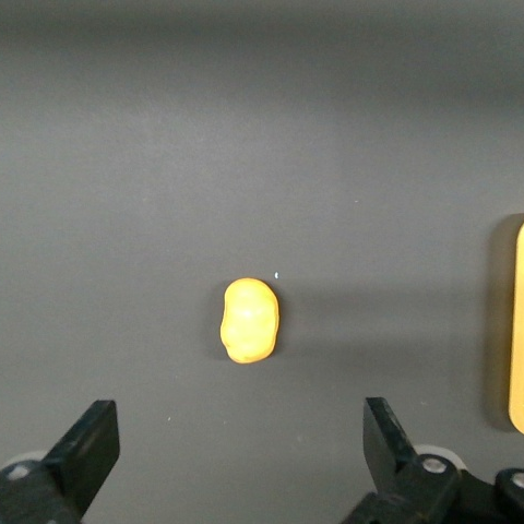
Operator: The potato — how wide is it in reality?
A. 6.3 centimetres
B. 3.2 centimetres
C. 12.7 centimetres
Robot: A
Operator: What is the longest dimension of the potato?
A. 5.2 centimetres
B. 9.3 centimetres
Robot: B
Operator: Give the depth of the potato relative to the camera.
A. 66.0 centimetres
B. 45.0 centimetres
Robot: B
